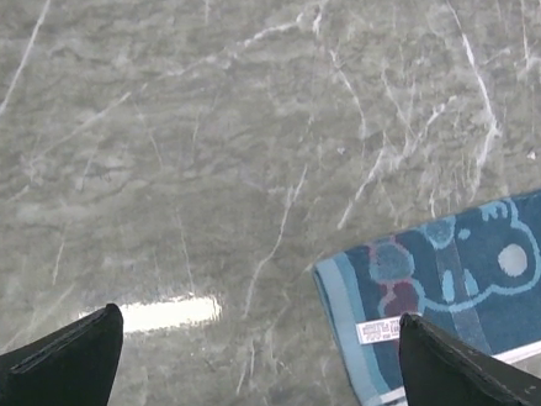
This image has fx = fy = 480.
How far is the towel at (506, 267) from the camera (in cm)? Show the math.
Physical size ≈ 12.9 cm
Edge pixels: (484, 204), (537, 353)
Size in the image = √((537 - 484)² + (353 - 204)²) = 158 px
Depth = focal length × physical size / size in the image = 480 × 12.9 / 158 = 39.2 cm
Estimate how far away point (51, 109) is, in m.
0.367
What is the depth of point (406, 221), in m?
0.398
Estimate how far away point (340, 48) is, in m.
0.419
